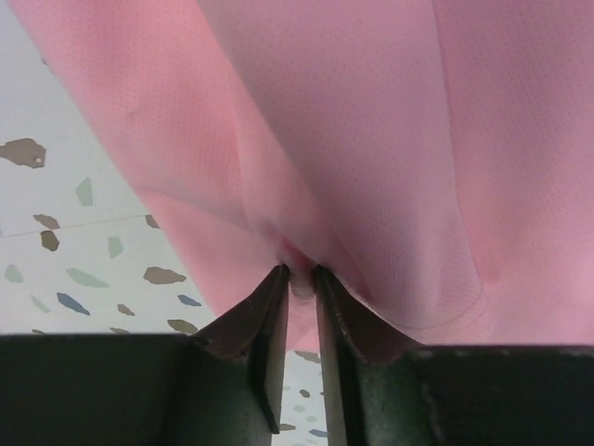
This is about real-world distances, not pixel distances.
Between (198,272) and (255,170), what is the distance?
0.207 feet

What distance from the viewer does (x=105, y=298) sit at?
187 millimetres

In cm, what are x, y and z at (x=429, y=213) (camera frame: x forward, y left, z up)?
(11.8, -4.0, 0.5)

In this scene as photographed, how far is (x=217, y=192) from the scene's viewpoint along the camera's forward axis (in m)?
0.127

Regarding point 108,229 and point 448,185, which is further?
point 108,229

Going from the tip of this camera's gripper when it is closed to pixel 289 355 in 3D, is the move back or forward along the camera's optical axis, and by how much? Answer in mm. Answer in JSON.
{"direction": "forward", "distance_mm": 49}

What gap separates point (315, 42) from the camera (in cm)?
9.1

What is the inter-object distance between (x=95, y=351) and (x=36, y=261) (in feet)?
0.585

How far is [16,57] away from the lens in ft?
0.358

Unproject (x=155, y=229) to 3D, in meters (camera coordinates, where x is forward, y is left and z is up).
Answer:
(0.150, 0.061, -0.001)

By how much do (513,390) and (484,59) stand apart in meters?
0.091

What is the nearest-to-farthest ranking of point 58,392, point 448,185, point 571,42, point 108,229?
point 58,392, point 571,42, point 448,185, point 108,229

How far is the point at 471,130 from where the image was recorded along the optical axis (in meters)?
0.106

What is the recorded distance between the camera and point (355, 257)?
0.427 feet

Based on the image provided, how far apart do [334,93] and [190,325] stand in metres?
0.145

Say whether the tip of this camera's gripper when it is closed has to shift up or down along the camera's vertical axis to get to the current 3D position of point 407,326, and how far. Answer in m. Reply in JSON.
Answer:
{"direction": "down", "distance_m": 0.021}

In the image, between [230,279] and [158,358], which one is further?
[230,279]

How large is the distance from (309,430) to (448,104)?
0.244 meters

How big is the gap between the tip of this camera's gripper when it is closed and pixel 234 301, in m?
0.038

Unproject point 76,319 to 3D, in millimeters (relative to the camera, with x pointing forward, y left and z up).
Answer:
(204, 128, -51)

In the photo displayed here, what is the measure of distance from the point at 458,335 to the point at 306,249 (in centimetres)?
7.7

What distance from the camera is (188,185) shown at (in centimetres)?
12.7

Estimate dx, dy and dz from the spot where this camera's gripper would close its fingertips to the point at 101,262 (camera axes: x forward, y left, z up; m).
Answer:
(0.018, 0.092, 0.002)

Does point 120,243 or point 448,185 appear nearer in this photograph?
point 448,185

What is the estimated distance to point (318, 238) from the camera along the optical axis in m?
0.130

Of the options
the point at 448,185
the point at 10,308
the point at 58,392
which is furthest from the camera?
the point at 10,308

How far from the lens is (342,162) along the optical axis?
0.359 feet
